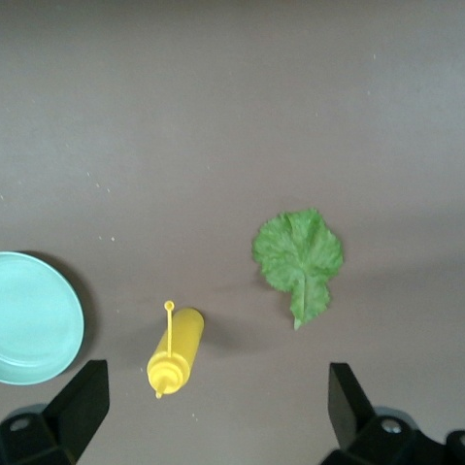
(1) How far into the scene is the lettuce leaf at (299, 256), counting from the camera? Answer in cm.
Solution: Approximately 51.5 centimeters.
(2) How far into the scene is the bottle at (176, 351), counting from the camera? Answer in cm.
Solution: Approximately 41.6 centimeters.
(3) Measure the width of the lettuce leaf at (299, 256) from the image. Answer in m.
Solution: Around 0.115 meters, I'd say.
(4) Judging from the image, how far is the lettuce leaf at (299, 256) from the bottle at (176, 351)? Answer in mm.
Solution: approx 206 millimeters
